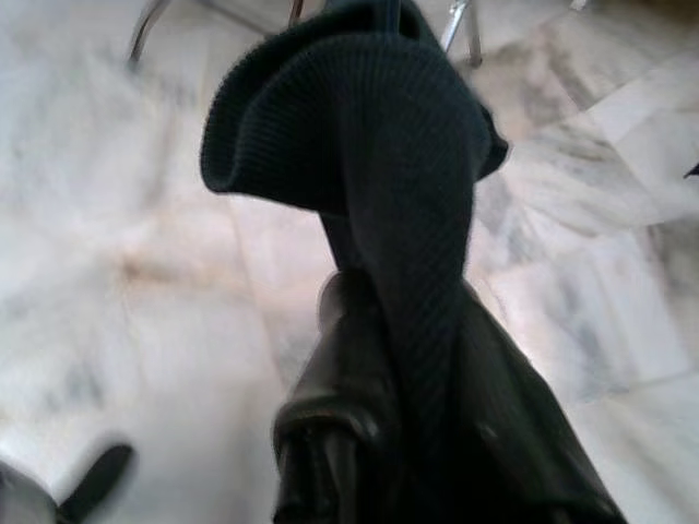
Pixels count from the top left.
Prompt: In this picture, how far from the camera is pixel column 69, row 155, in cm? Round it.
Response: The depth of pixel column 69, row 155 is 101 cm.

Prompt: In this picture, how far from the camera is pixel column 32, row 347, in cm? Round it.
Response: The depth of pixel column 32, row 347 is 80 cm.

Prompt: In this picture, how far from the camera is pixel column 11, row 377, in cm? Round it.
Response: The depth of pixel column 11, row 377 is 77 cm.

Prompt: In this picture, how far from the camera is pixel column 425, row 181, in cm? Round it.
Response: The depth of pixel column 425, row 181 is 6 cm.

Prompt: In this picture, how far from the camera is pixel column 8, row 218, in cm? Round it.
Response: The depth of pixel column 8, row 218 is 93 cm.

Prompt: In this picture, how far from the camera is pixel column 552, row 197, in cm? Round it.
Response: The depth of pixel column 552, row 197 is 101 cm.

